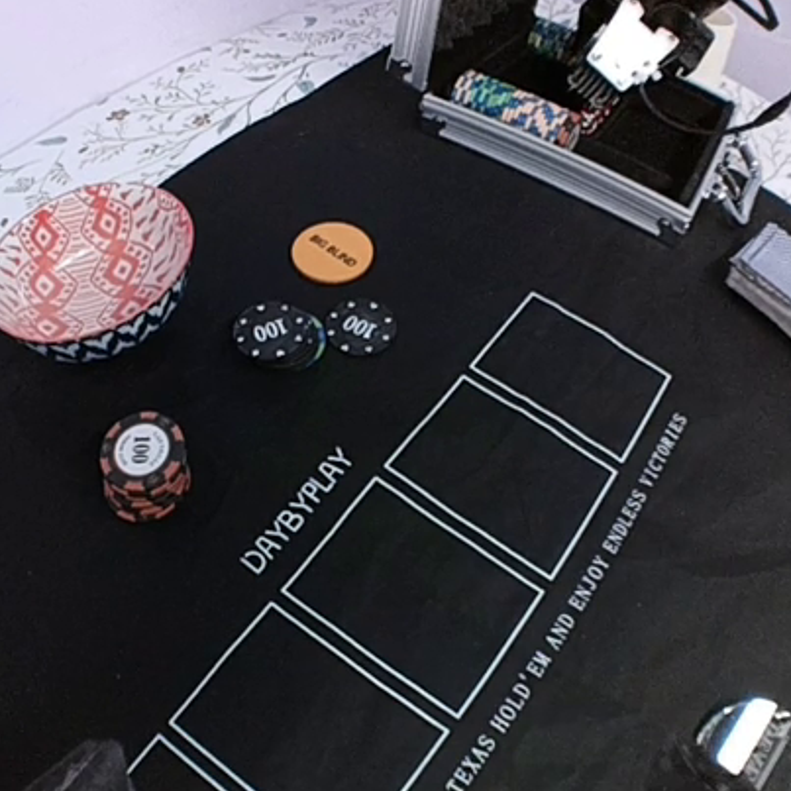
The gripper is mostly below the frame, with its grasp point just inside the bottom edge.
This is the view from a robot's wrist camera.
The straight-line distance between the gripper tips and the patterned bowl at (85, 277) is 351 millimetres.
